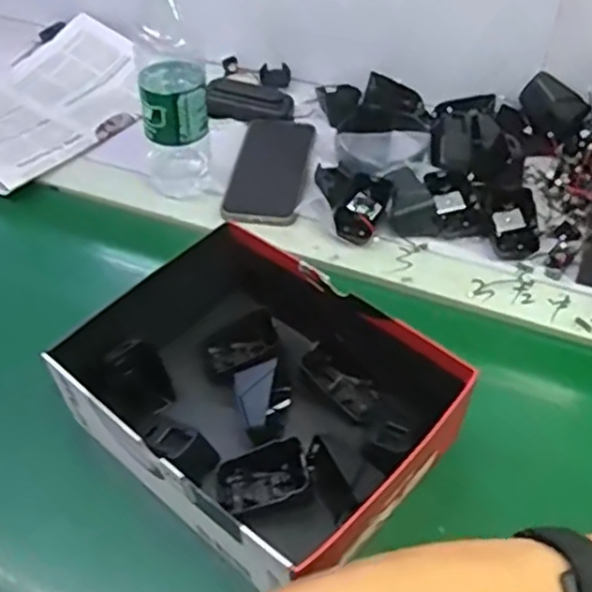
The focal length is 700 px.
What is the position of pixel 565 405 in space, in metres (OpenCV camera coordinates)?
(0.225, 0.091, 0.585)

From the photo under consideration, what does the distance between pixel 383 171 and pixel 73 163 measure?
340 millimetres

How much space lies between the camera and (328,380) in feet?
1.827

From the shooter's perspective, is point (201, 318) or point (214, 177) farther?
point (214, 177)

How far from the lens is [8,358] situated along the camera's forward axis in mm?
1091

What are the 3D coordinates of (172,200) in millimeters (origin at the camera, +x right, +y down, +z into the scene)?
(-128, -98, 726)

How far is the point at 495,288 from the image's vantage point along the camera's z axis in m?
0.633

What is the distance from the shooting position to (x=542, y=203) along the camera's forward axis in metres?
0.710

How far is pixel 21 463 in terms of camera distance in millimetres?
1193

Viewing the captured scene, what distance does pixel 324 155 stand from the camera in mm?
772

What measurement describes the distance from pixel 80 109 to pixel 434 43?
2.010 feet

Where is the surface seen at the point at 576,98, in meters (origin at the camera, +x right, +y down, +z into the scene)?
(0.294, -0.206, 0.751)

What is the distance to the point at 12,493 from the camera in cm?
120.2

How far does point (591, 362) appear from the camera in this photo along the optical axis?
0.579m

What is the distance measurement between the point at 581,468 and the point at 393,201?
29.6 centimetres

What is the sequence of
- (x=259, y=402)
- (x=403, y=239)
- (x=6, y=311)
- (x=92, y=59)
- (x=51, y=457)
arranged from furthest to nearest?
(x=51, y=457) → (x=6, y=311) → (x=92, y=59) → (x=403, y=239) → (x=259, y=402)

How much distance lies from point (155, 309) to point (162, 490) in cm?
15.3

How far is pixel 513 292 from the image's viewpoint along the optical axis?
63.2 centimetres

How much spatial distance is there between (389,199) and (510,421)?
23.8 cm

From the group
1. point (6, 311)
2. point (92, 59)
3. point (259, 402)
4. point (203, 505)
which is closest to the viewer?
point (203, 505)

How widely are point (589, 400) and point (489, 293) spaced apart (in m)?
0.123

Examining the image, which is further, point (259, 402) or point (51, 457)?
point (51, 457)
